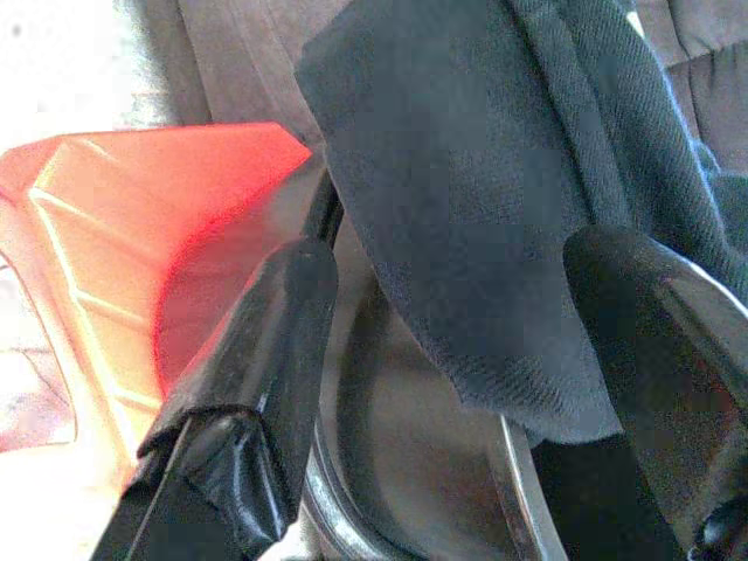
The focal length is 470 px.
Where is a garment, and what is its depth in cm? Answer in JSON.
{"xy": [494, 127], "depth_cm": 12.3}
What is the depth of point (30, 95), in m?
0.720
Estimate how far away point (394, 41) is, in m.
0.131
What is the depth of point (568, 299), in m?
0.110
